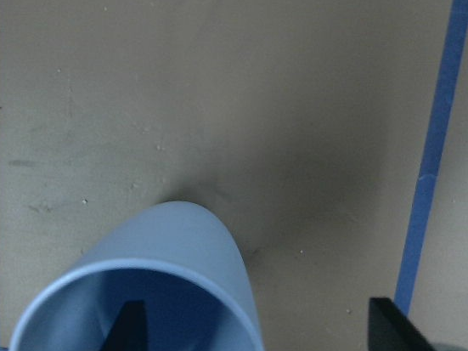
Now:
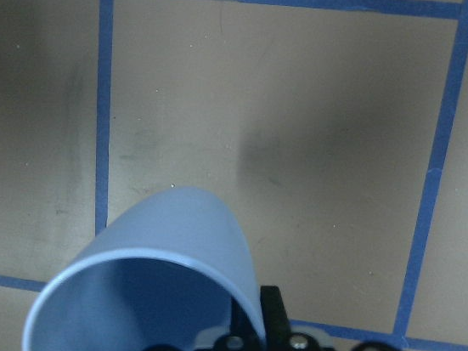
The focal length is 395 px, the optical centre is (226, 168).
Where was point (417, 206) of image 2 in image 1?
[406, 224]
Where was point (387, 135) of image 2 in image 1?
[368, 132]
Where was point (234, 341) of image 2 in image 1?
on the gripper
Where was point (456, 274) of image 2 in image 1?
[453, 308]
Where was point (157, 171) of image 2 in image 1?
[63, 182]
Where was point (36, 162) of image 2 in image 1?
out of view
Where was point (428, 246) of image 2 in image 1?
[419, 274]
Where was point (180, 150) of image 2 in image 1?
[94, 152]
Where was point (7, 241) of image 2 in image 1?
out of view
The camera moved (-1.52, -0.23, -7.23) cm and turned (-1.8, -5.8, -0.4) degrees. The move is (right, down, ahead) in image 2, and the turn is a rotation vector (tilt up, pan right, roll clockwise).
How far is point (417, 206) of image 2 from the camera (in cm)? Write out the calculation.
Same point in image 1: (406, 224)
Lens distortion: small
Corrected for the turn = (406, 224) rotated by (1.8, 5.8, 0.4) degrees = (456, 216)
Shift in x = 456 - 417 = 39 px
Pixels from centre = 456 - 226 = 230 px
Depth = (focal length · move right - pixels from centre · move ahead) / shift = (395 · (-1.52) - 230 · (-7.23)) / 39 = (-600.4 - (-1662.9)) / 39 = 1062.5 / 39 = 27.2 cm
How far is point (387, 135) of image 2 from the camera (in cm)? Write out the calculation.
Same point in image 1: (368, 132)
Lens distortion: small
Corrected for the turn = (368, 132) rotated by (1.8, 5.8, 0.4) degrees = (416, 119)
Shift in x = 416 - 387 = 29 px
Pixels from centre = 416 - 226 = 190 px
Depth = (focal length · move right - pixels from centre · move ahead) / shift = (395 · (-1.52) - 190 · (-7.23)) / 29 = (-600.4 - (-1373.7)) / 29 = 773.3 / 29 = 26.7 cm
